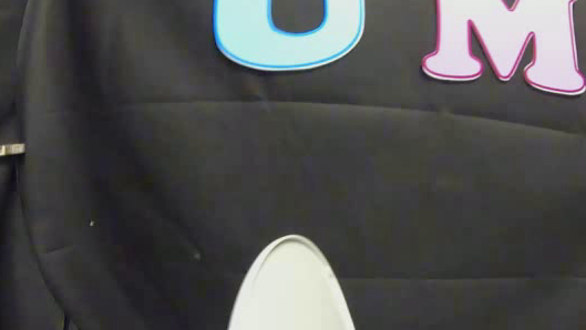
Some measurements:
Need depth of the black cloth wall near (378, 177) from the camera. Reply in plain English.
The depth of the black cloth wall near (378, 177) is 0.682 m.
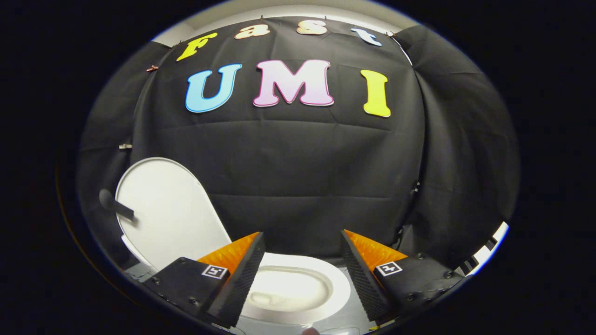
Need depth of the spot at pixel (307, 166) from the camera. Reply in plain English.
The depth of the spot at pixel (307, 166) is 0.675 m.
